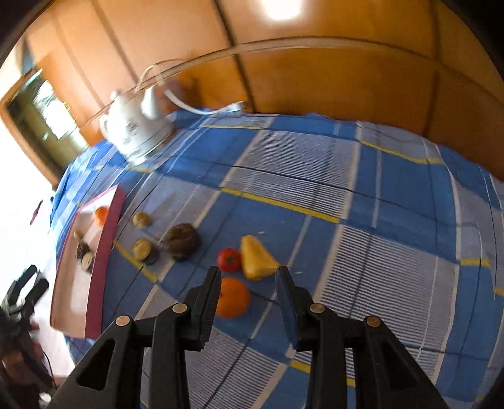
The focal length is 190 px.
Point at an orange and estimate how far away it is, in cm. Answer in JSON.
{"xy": [233, 303], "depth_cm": 15.7}
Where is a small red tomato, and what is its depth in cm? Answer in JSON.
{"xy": [228, 259], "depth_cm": 19.0}
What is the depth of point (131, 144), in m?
0.366
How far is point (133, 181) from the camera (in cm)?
36.8
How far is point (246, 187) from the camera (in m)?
0.266
